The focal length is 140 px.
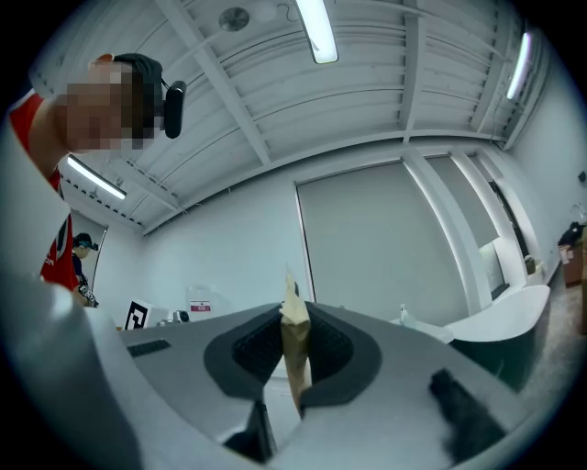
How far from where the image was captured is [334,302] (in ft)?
3.860

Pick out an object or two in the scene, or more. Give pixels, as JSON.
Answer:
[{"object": "packet", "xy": [293, 357]}]

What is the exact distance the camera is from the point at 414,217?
1240 millimetres

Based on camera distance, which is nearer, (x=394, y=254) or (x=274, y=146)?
(x=394, y=254)

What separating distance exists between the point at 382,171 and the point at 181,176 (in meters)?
2.887

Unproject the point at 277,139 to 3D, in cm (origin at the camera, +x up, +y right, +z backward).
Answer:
(118.7, -22.0, -153.4)

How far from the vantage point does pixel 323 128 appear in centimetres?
145.2

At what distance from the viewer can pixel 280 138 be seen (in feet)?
4.962

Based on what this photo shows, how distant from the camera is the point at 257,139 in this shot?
1.334 meters

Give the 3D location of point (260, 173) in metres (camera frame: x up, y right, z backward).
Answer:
(0.823, -0.468, -1.732)

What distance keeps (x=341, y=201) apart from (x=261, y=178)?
1.122 meters

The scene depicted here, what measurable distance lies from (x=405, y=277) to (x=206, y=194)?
2749 mm

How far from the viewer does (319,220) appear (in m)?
1.536

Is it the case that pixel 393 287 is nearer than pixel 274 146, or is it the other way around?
pixel 393 287

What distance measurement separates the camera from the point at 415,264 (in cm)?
108.1

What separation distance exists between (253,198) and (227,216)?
44.3 cm

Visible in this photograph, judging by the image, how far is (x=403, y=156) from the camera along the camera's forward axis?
4.806ft

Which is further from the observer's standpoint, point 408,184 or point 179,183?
point 179,183
